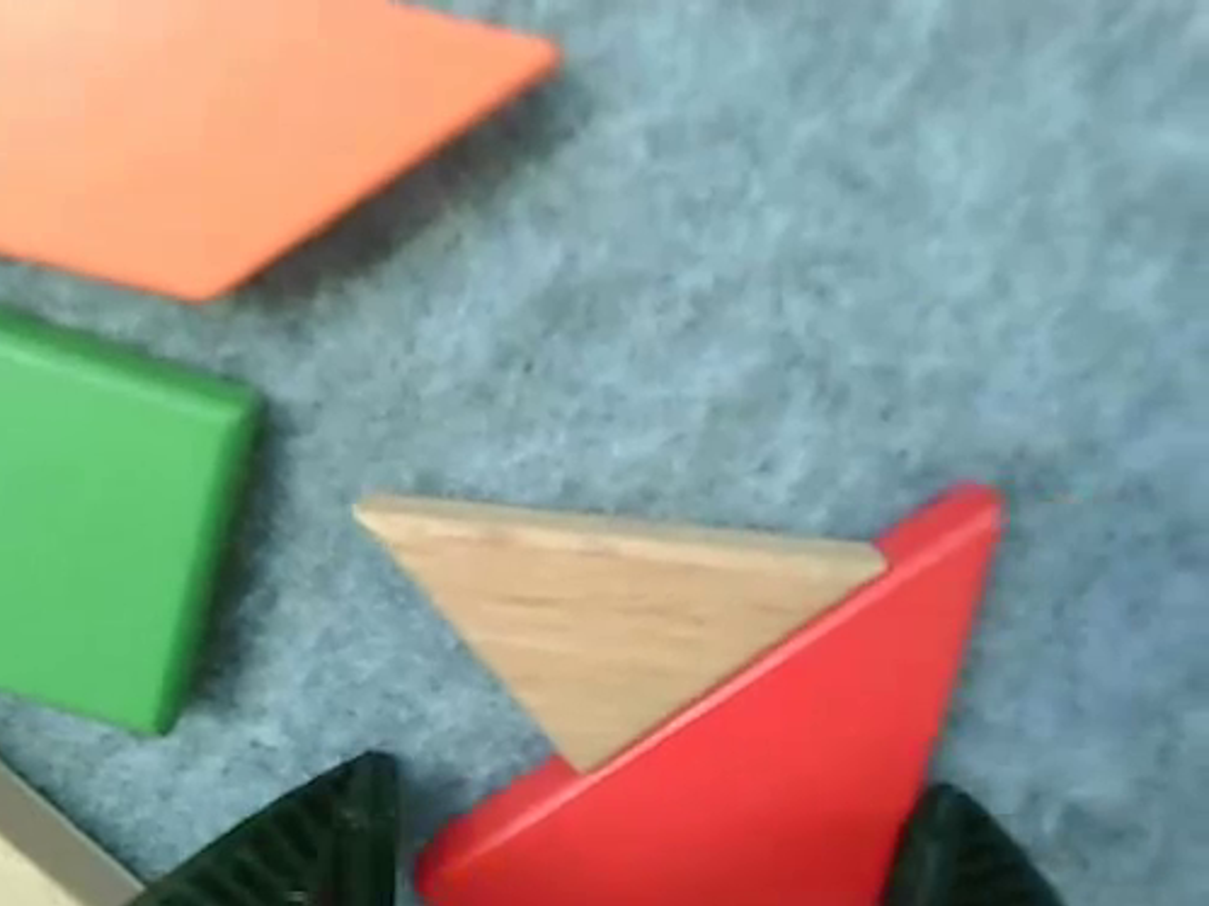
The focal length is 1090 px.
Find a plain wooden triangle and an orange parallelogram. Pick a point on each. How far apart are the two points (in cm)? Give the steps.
Plain wooden triangle: at (616, 606), depth ≈ 10.2 cm
Orange parallelogram: at (122, 122), depth ≈ 8.8 cm
Offset in the image plane ≈ 5.7 cm
Depth offset = 10.2 − 8.8 = 1.4 cm
Distance = √(offset in the image plane² + depth offset²) = √(5.7² + 1.4²) = 5.9 cm
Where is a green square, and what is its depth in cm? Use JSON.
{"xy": [23, 502], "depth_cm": 10.1}
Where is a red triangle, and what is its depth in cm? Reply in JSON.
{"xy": [725, 882], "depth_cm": 11.3}
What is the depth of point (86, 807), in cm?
12.5
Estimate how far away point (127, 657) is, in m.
0.107
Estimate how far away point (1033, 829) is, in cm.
12.0
